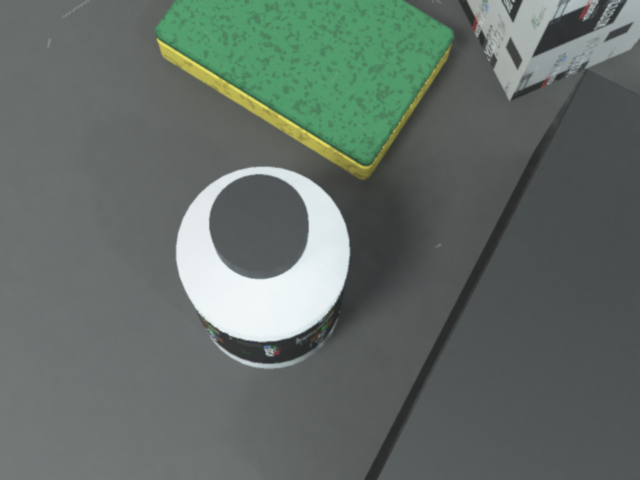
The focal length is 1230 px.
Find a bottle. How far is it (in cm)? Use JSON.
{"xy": [264, 265], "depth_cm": 36.4}
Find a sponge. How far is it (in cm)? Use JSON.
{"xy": [314, 66], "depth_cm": 48.6}
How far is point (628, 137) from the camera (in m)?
0.406
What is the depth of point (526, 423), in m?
0.385
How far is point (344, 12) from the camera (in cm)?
49.1
